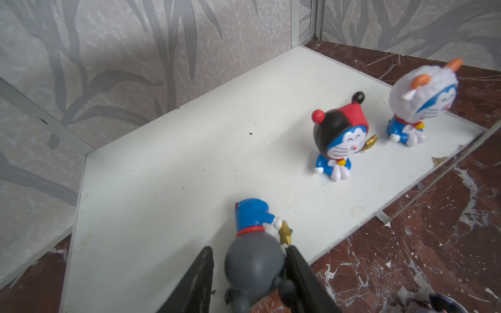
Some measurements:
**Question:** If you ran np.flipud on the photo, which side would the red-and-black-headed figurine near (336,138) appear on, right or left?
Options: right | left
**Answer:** right

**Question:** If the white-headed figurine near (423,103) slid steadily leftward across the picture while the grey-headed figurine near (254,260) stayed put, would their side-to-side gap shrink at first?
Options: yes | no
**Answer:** yes

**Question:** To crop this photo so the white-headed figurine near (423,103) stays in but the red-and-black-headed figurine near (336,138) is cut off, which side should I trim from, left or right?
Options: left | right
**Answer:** left

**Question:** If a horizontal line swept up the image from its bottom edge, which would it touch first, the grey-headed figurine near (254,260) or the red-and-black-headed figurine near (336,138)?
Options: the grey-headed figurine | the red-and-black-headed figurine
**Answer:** the grey-headed figurine

